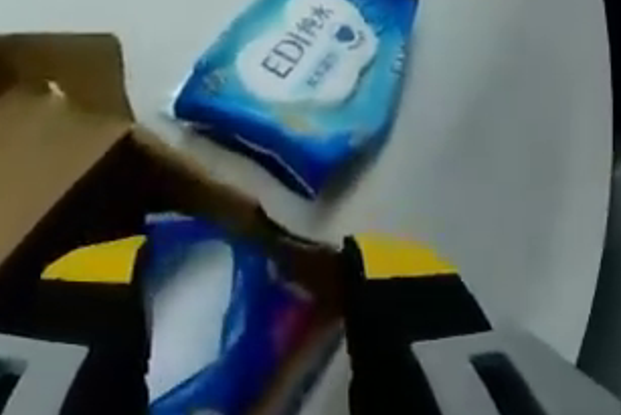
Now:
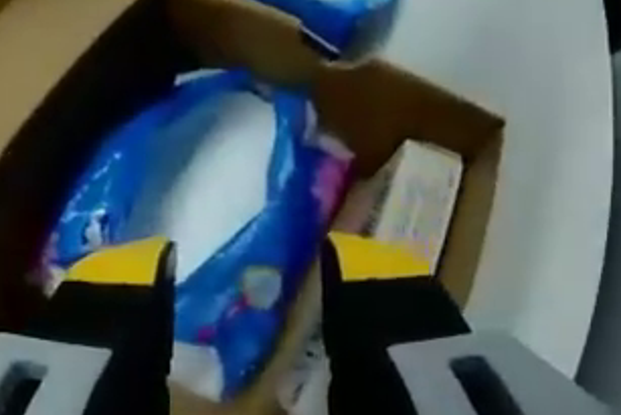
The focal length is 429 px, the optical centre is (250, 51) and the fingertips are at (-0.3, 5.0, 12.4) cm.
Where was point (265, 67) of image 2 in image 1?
[229, 226]
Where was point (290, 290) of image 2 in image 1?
out of view
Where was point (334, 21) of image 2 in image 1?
[310, 164]
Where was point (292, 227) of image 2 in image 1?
[237, 379]
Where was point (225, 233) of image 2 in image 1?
[177, 378]
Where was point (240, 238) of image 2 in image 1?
[189, 384]
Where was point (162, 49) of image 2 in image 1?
[132, 192]
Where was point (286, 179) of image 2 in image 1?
[235, 341]
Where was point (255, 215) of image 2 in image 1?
[204, 367]
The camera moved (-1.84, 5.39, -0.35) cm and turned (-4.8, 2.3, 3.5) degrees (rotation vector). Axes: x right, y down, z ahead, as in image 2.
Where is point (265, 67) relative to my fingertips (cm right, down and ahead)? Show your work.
Same point in image 1: (229, 226)
Lens distortion: too large to triangulate
Depth ≈ 18.2 cm
Right of the camera = (x - centre x) · depth / focal length = (265 - 250) · 18.2 / 429 = 0.6 cm
Down from the camera = (y - centre y) · depth / focal length = (67 - 51) · 18.2 / 429 = 0.7 cm
Offset = (right, down, depth) - fingertips = (0.6, 0.7, 18.2) - (-0.3, 5.0, 12.4) = (0.9, -4.3, 5.8) cm
Between the fingers? no
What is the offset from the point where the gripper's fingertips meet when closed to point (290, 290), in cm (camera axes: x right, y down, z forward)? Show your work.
Same point in image 1: out of view, so can't triangulate
Depth ≈ 14.2 cm
Right of the camera ≈ 1.5 cm
Down from the camera ≈ 8.9 cm
Offset = (right, down, depth) - fingertips = (1.5, 8.9, 14.2) - (-0.3, 5.0, 12.4) = (1.8, 3.9, 1.8) cm
Between the fingers? no
